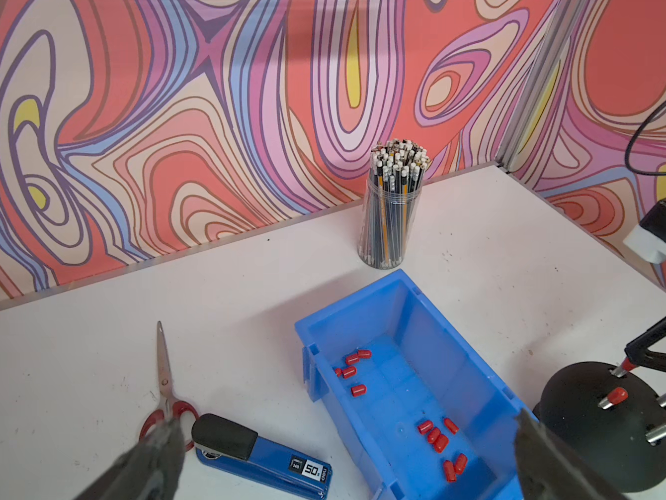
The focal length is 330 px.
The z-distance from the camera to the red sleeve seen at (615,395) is 32 cm.
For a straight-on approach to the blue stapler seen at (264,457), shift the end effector 8 cm left and 24 cm down.
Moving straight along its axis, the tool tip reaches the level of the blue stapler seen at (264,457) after 15 cm.
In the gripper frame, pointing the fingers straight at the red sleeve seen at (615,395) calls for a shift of 26 cm right and 17 cm down.
